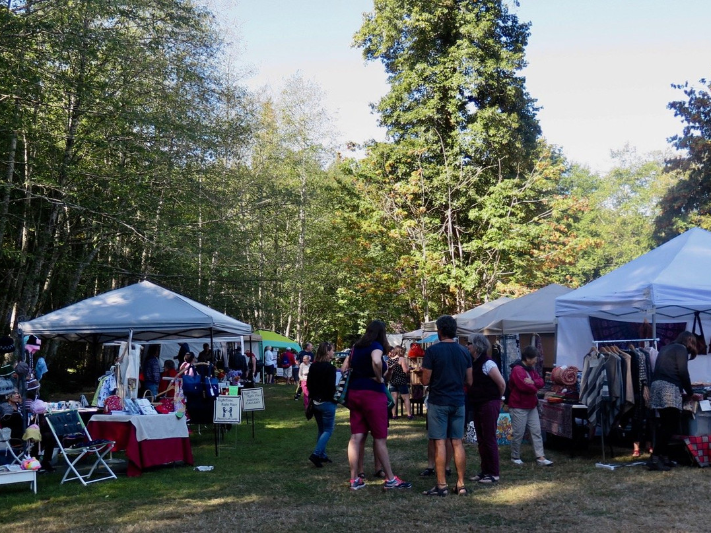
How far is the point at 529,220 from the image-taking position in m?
26.8

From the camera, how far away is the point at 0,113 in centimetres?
1392

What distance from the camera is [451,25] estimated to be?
25.9m

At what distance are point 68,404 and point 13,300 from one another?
1346 cm

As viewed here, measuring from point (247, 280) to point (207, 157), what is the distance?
17.2 feet

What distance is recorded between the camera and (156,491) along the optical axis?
306 inches

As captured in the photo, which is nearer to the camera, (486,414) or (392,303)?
(486,414)

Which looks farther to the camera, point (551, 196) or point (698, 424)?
point (551, 196)

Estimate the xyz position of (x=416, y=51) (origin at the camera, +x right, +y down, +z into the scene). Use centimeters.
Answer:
(212, -752, 2636)

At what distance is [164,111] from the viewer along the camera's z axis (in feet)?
59.9

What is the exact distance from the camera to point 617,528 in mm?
5745

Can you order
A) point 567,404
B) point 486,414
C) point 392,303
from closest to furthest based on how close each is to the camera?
1. point 486,414
2. point 567,404
3. point 392,303

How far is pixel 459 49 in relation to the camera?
25092 mm

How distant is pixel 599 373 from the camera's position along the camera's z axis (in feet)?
29.2

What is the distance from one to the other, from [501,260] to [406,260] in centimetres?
321

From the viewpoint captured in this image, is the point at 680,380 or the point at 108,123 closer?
the point at 680,380

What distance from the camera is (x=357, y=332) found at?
35781 millimetres

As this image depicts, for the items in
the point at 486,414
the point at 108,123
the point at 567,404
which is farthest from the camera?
the point at 108,123

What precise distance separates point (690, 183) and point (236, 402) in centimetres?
2491

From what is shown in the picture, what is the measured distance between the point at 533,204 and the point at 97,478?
20.8 metres

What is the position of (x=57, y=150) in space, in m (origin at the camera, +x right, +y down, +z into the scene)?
(-6.84, -2.67, 17.33)

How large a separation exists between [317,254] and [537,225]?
14.1m

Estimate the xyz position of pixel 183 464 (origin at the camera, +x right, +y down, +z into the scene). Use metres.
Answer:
(-2.21, 2.54, 9.68)
